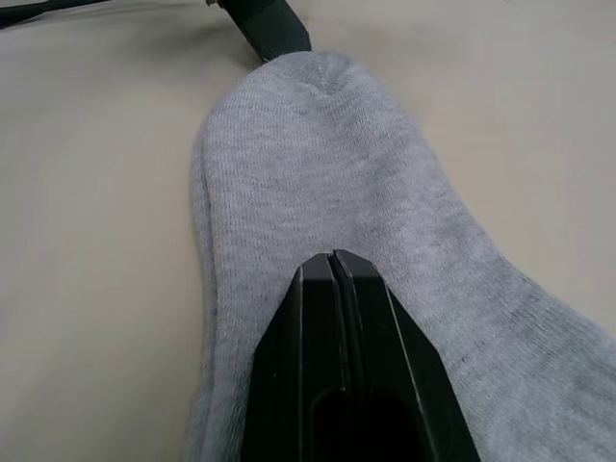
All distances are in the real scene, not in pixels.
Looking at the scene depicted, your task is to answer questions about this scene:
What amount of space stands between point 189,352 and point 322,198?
2.19 inches

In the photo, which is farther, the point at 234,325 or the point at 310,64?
the point at 310,64

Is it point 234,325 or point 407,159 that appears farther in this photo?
point 407,159

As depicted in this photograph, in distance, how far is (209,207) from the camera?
0.108 metres

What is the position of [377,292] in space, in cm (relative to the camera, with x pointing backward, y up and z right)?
(-7.1, -1.2, 1.3)

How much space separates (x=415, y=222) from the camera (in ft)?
0.338

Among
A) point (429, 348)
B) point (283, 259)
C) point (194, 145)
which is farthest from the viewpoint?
point (194, 145)

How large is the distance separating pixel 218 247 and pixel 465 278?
6.2 cm

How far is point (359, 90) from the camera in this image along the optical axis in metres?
0.133

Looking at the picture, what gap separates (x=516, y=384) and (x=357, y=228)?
52mm

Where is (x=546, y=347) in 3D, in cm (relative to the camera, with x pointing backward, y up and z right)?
(-8.2, -2.6, 5.2)

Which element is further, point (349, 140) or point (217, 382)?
point (349, 140)

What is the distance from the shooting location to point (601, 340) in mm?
83

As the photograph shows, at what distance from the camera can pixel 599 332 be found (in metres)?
0.082

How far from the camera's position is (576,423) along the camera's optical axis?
0.074 meters

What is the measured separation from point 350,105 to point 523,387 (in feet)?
0.317

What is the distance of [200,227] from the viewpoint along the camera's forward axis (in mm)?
105

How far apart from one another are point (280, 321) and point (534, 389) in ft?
0.181

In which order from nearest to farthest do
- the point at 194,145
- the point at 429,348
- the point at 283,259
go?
the point at 429,348 < the point at 283,259 < the point at 194,145

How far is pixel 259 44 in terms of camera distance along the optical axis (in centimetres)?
18.9

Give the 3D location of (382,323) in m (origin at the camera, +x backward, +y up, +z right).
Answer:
(-0.065, -0.017, 0.013)

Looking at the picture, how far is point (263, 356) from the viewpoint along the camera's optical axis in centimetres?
6.3
